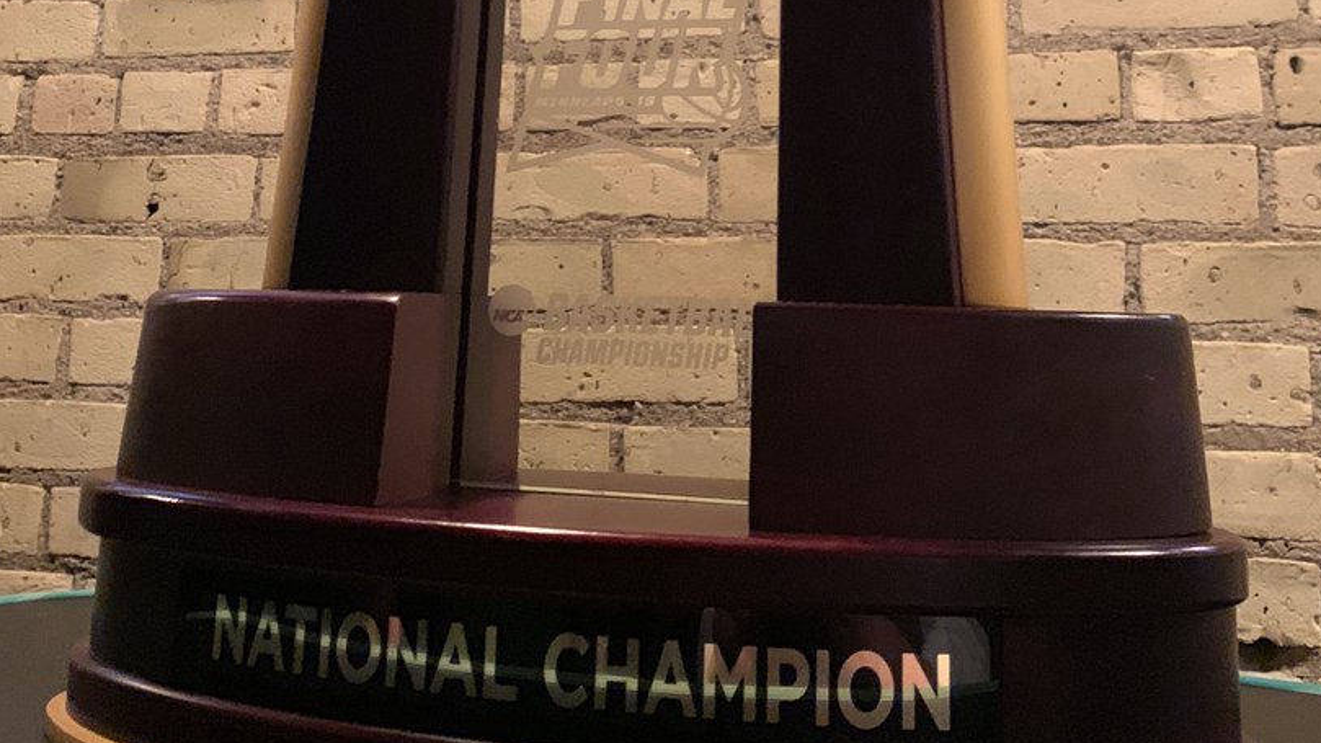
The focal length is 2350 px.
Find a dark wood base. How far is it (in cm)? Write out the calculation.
Pixel: (676, 619)
Edges: (98, 580), (1235, 668)
Apparent size = sqrt((1235 - 98)**2 + (668 - 580)**2) = 1140 px
True size ~ 36.6 cm
Distance = focal length * true size / apparent size = 2350 * 36.6 / 1140 = 75.4 cm
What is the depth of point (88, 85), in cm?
166.3
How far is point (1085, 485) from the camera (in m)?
0.77
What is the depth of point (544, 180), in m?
0.94
